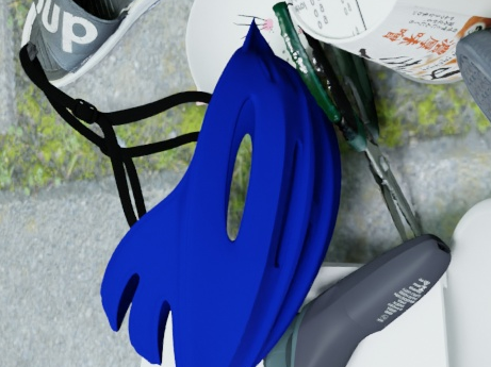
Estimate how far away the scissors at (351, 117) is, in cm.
66.4
